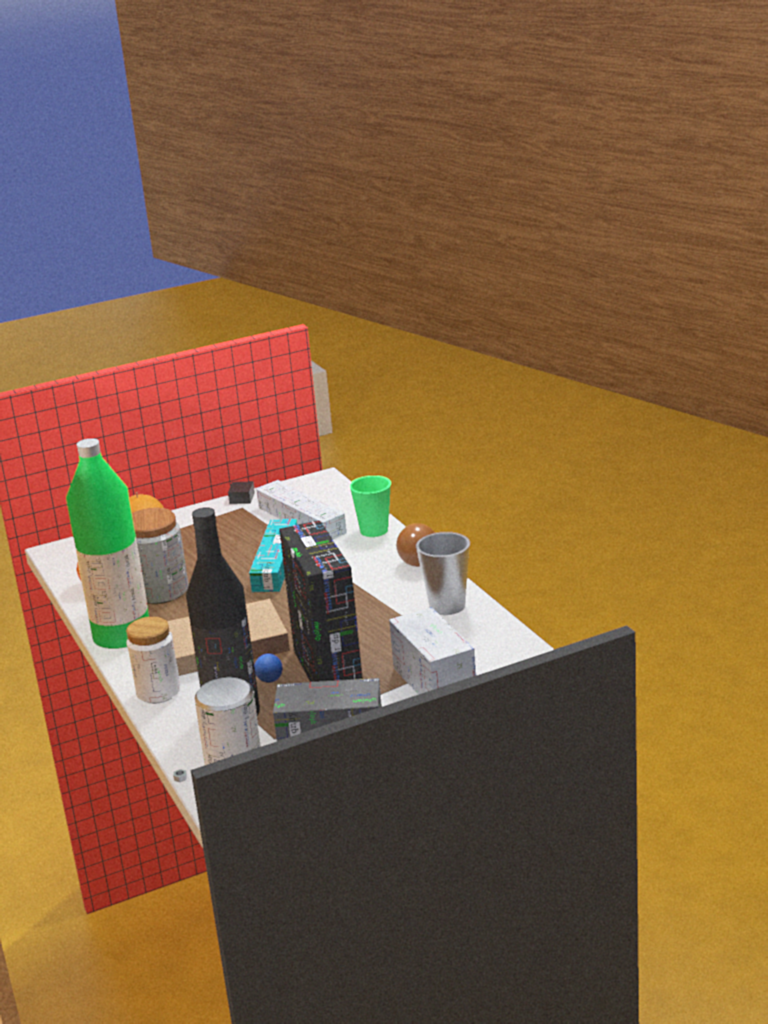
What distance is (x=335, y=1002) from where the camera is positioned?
1.941 metres

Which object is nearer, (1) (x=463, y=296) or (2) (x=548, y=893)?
(2) (x=548, y=893)

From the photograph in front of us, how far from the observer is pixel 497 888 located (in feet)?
6.540

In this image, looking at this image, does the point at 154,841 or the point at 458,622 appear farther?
the point at 154,841

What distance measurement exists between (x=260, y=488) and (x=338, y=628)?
2.159 ft

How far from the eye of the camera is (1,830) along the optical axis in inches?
128.68

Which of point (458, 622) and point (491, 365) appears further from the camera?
point (491, 365)

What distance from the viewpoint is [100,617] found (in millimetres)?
2214

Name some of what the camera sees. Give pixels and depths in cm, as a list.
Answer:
- cup [444,571]: 220.5 cm

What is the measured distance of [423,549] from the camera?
2250 millimetres

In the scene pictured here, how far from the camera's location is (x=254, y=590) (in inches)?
92.71

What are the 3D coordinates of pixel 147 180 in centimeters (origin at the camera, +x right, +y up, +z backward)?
(-110.9, 155.4, -711.4)

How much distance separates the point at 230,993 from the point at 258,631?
1.736ft

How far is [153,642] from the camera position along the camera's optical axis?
6.713 ft

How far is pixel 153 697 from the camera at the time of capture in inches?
81.83

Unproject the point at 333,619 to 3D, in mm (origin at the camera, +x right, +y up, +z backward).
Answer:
(-67, -142, -2000)

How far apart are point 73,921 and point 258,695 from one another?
46.19 inches

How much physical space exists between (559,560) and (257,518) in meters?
1.735
